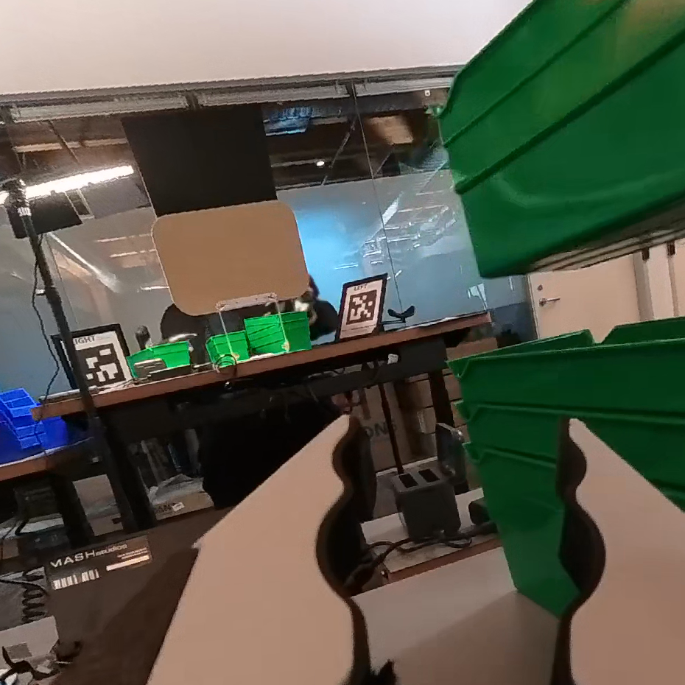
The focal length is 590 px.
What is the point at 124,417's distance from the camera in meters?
1.643

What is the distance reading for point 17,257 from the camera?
393.5 centimetres

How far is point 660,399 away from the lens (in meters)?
0.185

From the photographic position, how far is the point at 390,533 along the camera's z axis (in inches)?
21.04

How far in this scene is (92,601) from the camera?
0.496 meters

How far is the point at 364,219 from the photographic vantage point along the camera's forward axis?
4119 mm

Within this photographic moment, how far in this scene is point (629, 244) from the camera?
291 millimetres

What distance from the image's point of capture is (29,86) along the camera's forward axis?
12.474 ft
